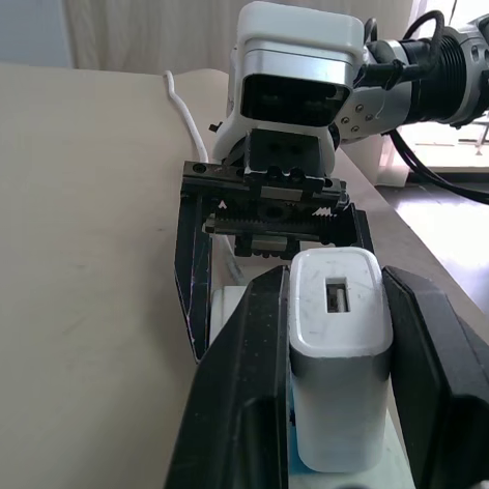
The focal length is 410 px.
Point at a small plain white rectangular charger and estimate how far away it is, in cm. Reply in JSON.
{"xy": [338, 357], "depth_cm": 8.1}
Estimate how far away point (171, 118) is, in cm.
41.5
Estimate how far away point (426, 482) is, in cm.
7.0
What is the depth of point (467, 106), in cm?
28.2
